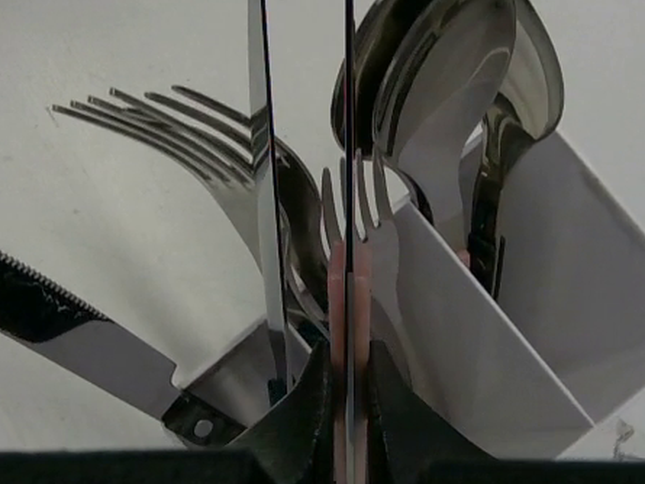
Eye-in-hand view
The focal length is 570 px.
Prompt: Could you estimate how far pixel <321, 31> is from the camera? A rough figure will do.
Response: about 13 inches

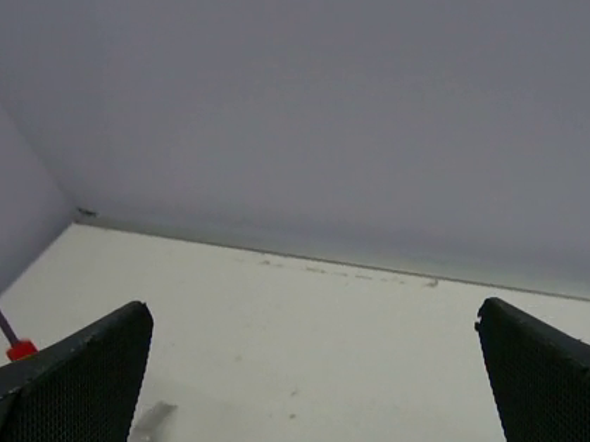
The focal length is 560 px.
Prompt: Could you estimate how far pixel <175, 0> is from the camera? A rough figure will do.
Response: about 23 inches

